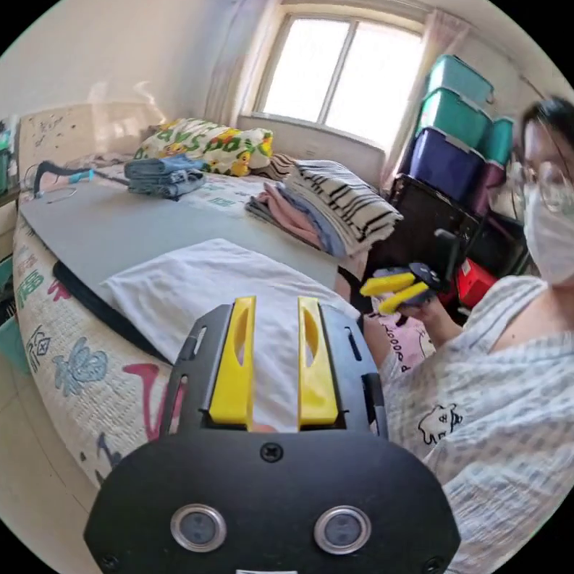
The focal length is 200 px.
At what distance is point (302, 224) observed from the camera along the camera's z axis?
62.3cm

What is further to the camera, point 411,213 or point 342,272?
point 411,213

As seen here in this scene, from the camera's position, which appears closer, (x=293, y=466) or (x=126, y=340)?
(x=293, y=466)

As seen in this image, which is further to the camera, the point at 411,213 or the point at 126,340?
the point at 411,213

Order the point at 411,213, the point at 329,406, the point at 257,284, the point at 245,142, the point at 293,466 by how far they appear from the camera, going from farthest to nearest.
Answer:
the point at 245,142 > the point at 411,213 > the point at 257,284 > the point at 329,406 > the point at 293,466

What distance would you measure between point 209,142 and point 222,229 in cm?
120.2

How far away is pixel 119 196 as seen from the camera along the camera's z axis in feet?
1.885

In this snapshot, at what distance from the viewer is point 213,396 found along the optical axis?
0.063 meters

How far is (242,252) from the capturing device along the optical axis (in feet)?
1.403

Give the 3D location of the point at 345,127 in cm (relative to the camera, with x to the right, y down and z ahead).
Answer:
(57.0, -150.1, 153.4)

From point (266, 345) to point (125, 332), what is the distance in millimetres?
189

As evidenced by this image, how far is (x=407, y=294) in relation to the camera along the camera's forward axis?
0.804ft

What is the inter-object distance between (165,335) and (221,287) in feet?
0.399

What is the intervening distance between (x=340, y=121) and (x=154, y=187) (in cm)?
181.5

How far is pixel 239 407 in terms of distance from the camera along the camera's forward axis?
6.1cm

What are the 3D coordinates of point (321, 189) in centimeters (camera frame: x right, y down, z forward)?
(10.8, -30.3, 58.7)

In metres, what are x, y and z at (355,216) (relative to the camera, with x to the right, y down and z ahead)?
(0.197, -0.200, 0.543)

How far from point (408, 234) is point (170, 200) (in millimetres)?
1212

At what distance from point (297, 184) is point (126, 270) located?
22.31 inches

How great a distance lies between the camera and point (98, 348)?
0.574ft

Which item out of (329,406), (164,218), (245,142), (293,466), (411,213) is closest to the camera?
(293,466)

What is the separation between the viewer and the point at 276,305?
1.048 ft

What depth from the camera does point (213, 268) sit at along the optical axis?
0.348 metres
